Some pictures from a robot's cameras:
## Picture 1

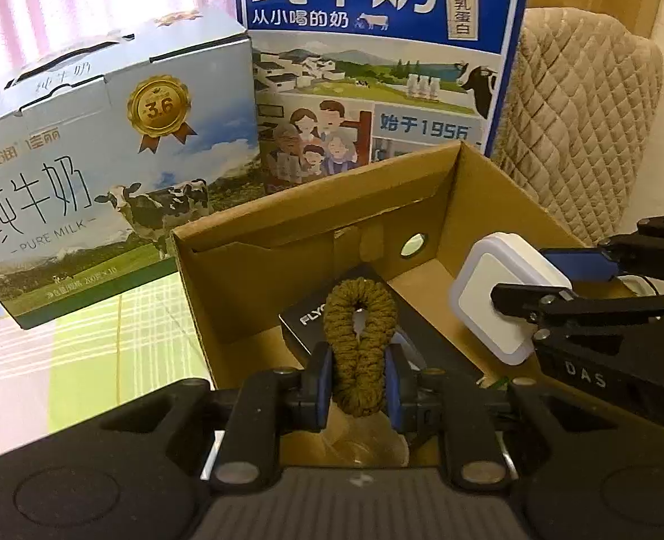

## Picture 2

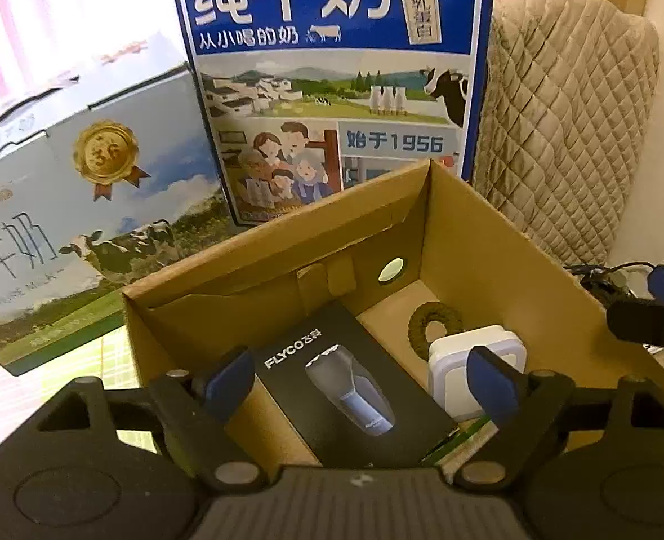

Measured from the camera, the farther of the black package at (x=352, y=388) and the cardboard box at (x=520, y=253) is the black package.
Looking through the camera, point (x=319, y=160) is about 34.3cm away.
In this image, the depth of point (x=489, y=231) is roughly 24.2cm.
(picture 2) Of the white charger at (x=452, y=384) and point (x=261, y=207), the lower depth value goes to the white charger at (x=452, y=384).
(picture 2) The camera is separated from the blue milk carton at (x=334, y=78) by 28.3cm.
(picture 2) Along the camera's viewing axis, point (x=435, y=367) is 24.7cm out.
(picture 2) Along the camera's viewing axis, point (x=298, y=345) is 28.0cm out.
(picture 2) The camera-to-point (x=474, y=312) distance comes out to 30.0cm.
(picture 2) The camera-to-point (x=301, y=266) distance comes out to 26.5cm.
